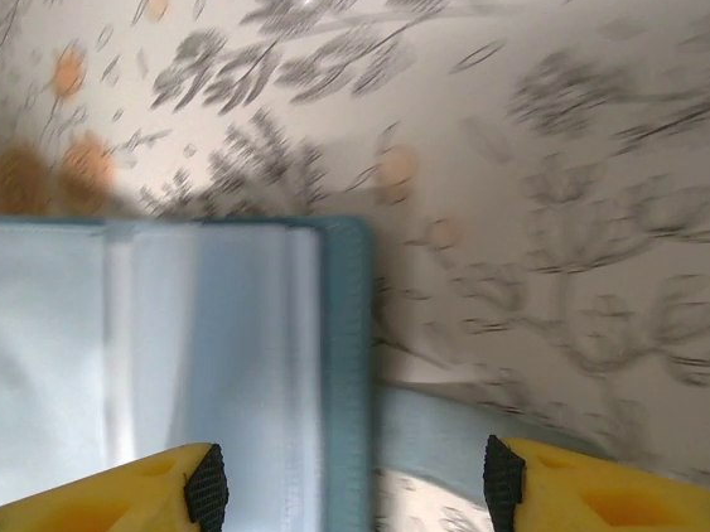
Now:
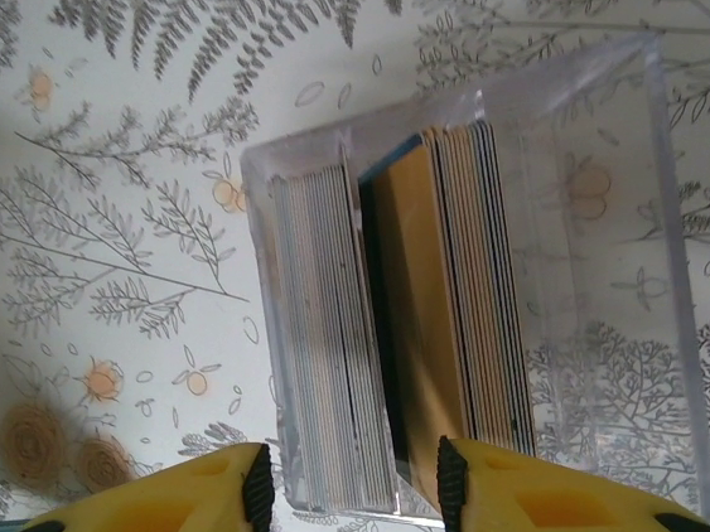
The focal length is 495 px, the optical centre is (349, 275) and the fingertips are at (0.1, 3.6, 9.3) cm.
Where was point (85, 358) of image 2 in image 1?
[49, 58]
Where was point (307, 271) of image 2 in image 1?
out of view
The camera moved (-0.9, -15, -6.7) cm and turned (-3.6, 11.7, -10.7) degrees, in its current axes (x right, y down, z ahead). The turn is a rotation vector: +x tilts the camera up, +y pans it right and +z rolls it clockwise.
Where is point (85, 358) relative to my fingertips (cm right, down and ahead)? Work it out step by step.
In image 1: (49, 58)
Lens distortion: small
Corrected for the turn = (49, 58) rotated by (3.6, -11.7, 10.7) degrees = (-64, -93)
Parallax in y = -93 − 358 = -451 px
Pixels from centre = -93 − 275 = -368 px
Depth = (focal length × move down − pixels from centre × move ahead) ÷ parallax = (495 × (-15) − (-368) × (-6.7)) ÷ (-451) = (-7425 − 2465.6) ÷ (-451) = -9890.6 ÷ (-451) = 21.9 cm
Right of the camera = (x − centre x) × depth ÷ focal length = (85 − 349) × 21.9 ÷ 495 = -11.7 cm
Down from the camera = (y − centre y) × depth ÷ focal length = (358 − 275) × 21.9 ÷ 495 = 3.7 cm
Offset = (right, down, depth) − fingertips = (-11.7, 3.7, 21.9) − (0.1, 3.6, 9.3) = (-11.8, 0.1, 12.6) cm
Would the fingertips close on that exact spot? no
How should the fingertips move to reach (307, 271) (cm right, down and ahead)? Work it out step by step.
In image 1: out of view, so can't triangulate
Depth ≈ 12.1 cm
Right of the camera = (x − centre x) × depth ÷ focal length = (307 − 349) × 12.1 ÷ 495 = -1.0 cm
Down from the camera = (y − centre y) × depth ÷ focal length = (271 − 275) × 12.1 ÷ 495 = -0.1 cm
Offset = (right, down, depth) − fingertips = (-1.0, -0.1, 12.1) − (0.1, 3.6, 9.3) = (-1.1, -3.7, 2.8) cm
Would the fingertips close on that exact spot? no
